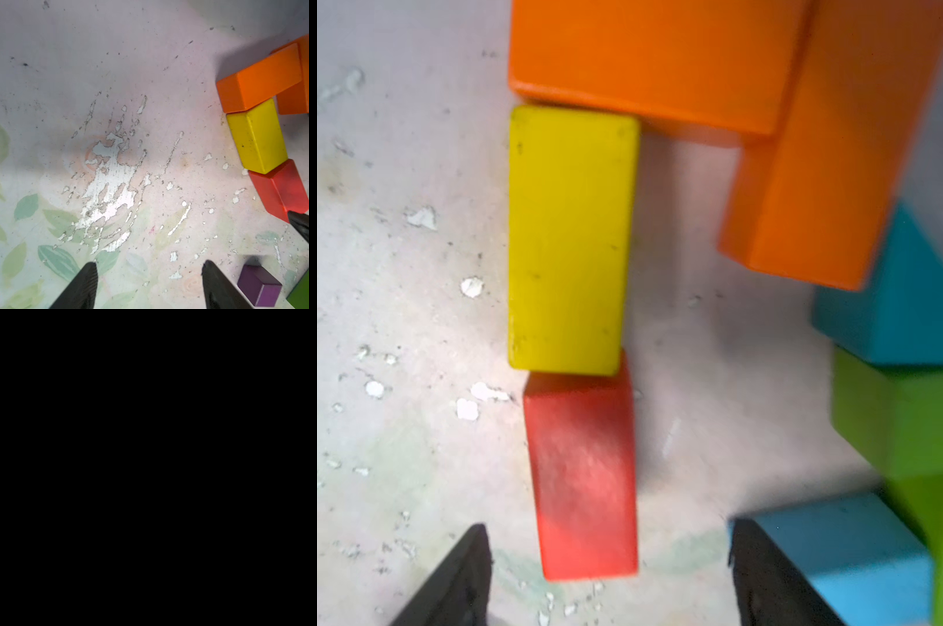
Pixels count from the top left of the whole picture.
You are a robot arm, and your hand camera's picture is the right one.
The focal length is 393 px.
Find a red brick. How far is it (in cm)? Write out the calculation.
Location: (582, 474)
Opposite edges: (575, 376), (598, 580)
Size in the image = √((598 - 575)² + (580 - 376)²) = 205 px
True size ≈ 6.0 cm
Distance from the camera = focal length × true size / size in the image = 393 × 6.0 / 205 = 11.5 cm
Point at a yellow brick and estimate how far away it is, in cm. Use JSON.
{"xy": [572, 238], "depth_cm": 9.3}
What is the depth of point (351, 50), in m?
0.104
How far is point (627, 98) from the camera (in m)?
0.084
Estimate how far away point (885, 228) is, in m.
0.095
